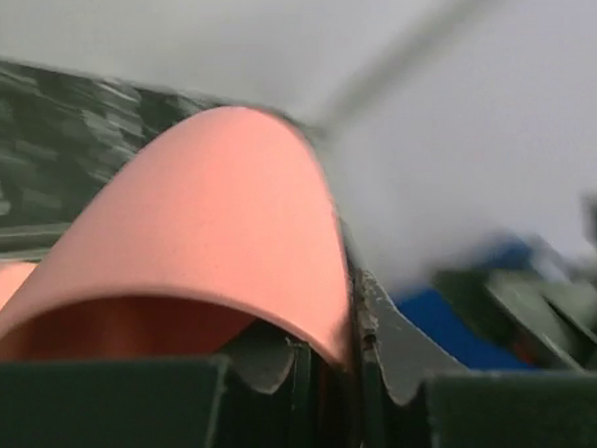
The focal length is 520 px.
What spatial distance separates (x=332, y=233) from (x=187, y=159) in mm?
37

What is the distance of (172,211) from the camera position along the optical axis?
9.2 cm

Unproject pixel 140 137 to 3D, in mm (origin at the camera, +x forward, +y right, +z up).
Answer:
(736, -217, 121)

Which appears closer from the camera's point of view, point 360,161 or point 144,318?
point 144,318

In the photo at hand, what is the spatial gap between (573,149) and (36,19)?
2.491 feet

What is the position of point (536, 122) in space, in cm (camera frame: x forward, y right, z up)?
(79.0, 38.2, 16.3)

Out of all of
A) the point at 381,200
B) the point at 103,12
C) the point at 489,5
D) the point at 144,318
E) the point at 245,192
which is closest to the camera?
the point at 245,192

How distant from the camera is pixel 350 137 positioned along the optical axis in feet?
3.39

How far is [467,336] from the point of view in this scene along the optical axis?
0.80 metres

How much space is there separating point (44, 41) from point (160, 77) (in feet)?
0.61

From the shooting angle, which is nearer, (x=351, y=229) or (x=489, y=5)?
(x=489, y=5)

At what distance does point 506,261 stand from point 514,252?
0.060 feet

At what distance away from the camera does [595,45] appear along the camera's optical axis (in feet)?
2.38

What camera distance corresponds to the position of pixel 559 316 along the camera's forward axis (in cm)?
30.2

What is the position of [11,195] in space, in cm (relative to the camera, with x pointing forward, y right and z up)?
(57.7, -30.4, 3.1)

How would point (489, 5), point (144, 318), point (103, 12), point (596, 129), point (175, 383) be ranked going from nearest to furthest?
1. point (175, 383)
2. point (144, 318)
3. point (103, 12)
4. point (596, 129)
5. point (489, 5)

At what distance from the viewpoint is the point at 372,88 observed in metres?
0.99

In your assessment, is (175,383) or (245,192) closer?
(175,383)

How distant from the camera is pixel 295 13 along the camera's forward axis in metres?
0.79

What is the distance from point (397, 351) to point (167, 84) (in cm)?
82.4

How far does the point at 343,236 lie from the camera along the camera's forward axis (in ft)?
3.17

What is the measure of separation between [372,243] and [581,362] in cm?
71.7

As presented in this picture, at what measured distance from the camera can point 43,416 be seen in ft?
0.11
